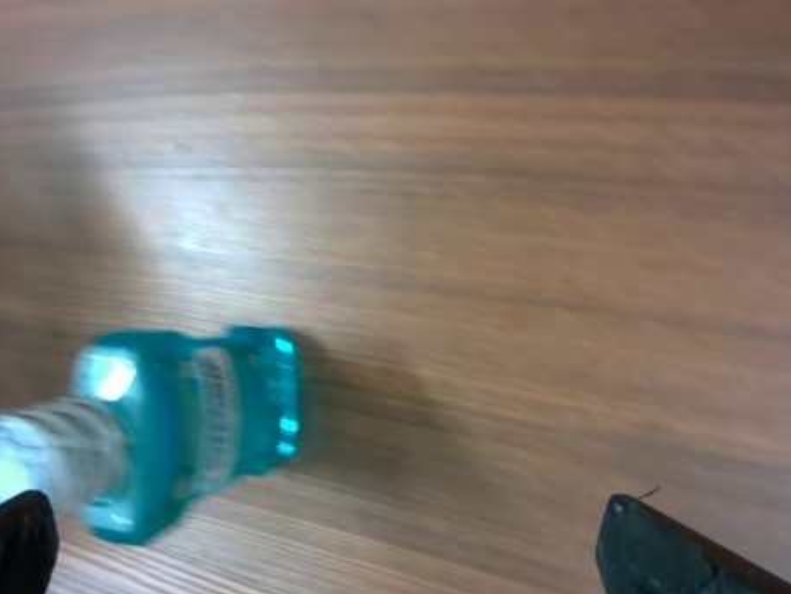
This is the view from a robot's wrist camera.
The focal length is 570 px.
Prompt: Find: distance between gripper tips and the teal mouthwash bottle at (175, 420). Answer in inches.
Response: Approximately 4.5 inches.

